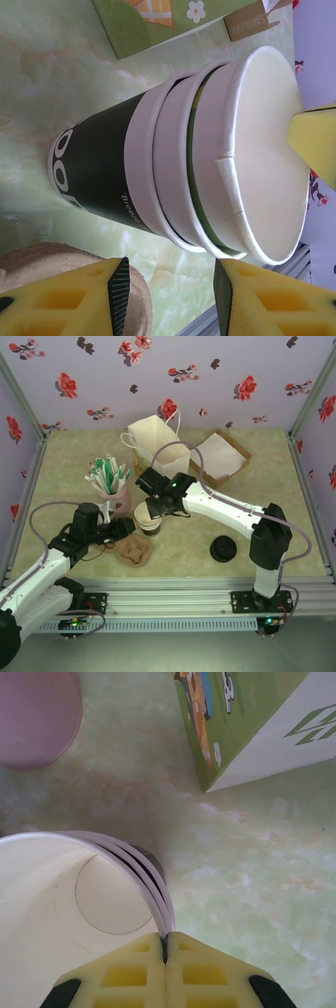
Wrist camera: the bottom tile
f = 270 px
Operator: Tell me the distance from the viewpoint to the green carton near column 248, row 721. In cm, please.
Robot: 9.2
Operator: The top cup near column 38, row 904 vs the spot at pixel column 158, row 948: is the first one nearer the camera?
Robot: Nope.
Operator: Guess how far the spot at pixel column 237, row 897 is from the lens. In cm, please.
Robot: 23.0
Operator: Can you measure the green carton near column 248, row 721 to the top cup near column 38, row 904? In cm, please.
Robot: 13.4
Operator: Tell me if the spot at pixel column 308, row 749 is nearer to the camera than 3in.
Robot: Nope.
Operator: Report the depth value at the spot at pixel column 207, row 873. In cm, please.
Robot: 23.0
